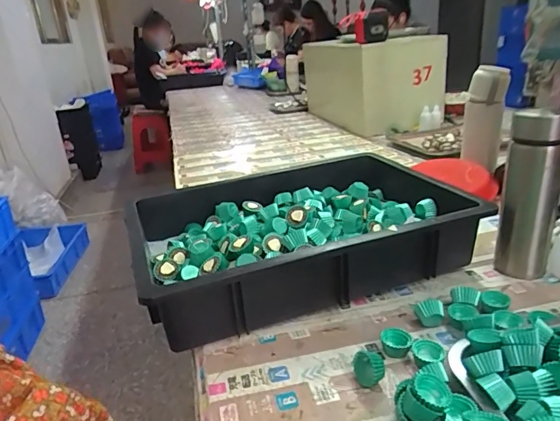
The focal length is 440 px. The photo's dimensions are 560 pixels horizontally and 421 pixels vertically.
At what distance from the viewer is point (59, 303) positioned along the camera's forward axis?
2.024m

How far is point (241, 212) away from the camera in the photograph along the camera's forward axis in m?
0.712

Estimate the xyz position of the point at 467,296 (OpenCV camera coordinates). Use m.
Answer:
(0.218, 0.100, 0.508)

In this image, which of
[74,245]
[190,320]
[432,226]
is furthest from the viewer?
[74,245]

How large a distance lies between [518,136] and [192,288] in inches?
16.20

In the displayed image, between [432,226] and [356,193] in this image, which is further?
[356,193]

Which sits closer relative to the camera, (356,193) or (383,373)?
(383,373)

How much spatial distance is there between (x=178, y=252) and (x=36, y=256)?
2379 millimetres

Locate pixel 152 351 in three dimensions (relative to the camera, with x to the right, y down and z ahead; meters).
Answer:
(-0.503, 0.558, 1.728)

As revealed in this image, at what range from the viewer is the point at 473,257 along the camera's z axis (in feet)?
2.097

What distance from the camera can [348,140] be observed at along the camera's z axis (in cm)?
142.0

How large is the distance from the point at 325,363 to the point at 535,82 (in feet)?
1.914

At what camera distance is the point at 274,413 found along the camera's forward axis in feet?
1.300

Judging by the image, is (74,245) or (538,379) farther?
(74,245)

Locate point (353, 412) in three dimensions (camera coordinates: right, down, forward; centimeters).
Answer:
(6.6, 18.2, 39.4)

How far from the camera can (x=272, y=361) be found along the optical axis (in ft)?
1.505

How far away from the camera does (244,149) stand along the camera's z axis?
1.431 meters

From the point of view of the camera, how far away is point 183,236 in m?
0.693

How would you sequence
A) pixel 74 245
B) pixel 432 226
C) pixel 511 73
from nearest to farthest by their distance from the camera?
pixel 432 226
pixel 511 73
pixel 74 245

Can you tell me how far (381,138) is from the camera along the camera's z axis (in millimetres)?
1369

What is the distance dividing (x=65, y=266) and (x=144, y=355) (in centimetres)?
97.3

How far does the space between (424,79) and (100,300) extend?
1.662 metres

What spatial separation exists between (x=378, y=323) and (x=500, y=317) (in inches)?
5.22
